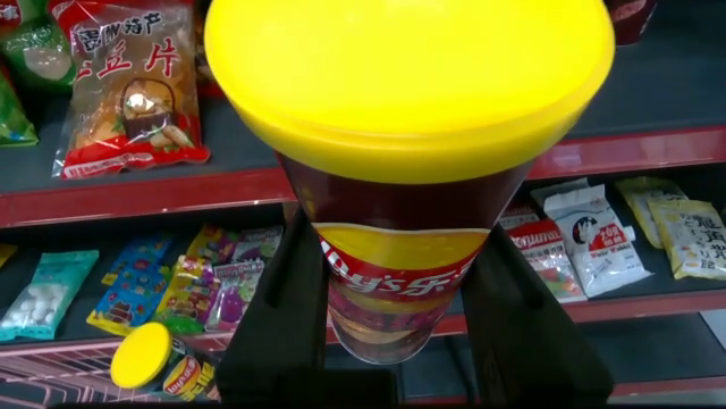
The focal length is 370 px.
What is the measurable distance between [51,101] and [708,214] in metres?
1.240

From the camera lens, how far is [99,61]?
1.416ft

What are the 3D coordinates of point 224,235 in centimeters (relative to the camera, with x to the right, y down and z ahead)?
(-32.7, 5.9, 87.7)

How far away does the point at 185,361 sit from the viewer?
41.7 cm

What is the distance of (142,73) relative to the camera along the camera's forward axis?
41.8cm

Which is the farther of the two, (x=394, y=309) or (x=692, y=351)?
(x=692, y=351)

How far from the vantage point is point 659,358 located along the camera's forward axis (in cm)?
100.8

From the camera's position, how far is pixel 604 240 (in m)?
0.741

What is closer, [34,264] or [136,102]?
[136,102]

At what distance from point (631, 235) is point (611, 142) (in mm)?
489

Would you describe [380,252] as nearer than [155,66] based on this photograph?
Yes

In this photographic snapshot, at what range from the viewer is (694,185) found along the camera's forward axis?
835 millimetres

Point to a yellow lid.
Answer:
(408,85)

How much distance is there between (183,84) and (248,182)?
15.2 cm

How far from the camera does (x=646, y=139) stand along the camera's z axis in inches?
14.84

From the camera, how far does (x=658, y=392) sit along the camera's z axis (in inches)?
38.75

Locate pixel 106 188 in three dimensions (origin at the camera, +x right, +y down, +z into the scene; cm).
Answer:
(-28.8, -2.6, 41.4)

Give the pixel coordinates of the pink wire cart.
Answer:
(68, 369)

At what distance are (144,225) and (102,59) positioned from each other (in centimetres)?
56.1
